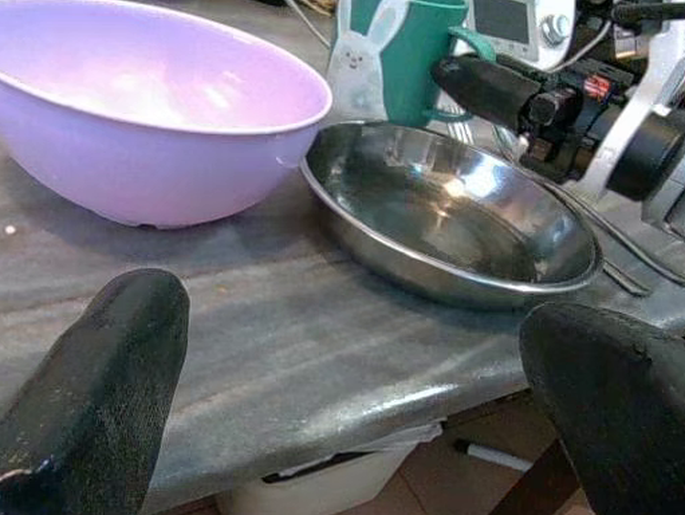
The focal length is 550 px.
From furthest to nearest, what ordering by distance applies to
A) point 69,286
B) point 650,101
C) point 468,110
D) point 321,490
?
point 321,490, point 468,110, point 650,101, point 69,286

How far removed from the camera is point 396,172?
0.331 metres

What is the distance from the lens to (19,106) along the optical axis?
0.178 meters

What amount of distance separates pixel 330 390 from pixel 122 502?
0.122 meters

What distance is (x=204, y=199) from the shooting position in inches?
8.07

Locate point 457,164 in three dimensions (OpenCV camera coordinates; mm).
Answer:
(69, -56, 337)

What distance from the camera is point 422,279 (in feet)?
0.780

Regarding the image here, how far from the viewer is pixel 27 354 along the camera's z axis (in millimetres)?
164

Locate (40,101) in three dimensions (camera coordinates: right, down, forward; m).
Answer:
(-0.095, -0.049, 0.173)

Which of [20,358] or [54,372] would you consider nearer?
[54,372]

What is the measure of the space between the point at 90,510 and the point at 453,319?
0.196m

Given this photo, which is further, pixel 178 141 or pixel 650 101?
pixel 650 101

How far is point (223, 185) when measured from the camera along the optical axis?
7.95 inches

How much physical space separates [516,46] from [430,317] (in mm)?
542

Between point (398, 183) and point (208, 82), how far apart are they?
120 millimetres

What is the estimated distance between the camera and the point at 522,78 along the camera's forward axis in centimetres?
30.1

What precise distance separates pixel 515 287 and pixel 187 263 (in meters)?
0.135

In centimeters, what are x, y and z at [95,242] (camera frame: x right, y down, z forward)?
(-9.7, -0.6, 21.5)

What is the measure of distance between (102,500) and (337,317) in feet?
0.524

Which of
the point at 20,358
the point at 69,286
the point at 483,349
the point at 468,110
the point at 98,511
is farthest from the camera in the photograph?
the point at 468,110

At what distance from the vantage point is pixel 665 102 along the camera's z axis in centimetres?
27.9

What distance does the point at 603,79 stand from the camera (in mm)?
283

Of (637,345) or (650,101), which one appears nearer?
(637,345)
